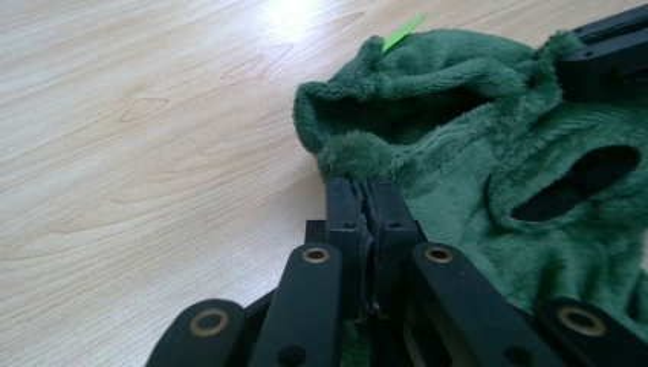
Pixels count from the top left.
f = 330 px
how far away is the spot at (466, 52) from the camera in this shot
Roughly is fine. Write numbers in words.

fifteen centimetres

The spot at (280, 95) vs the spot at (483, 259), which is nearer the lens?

the spot at (483, 259)

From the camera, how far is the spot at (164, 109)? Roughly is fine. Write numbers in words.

twenty-one centimetres

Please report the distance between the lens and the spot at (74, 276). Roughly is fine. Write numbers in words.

sixteen centimetres

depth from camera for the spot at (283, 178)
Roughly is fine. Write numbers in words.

twenty centimetres

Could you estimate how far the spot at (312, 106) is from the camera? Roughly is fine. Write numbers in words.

thirteen centimetres

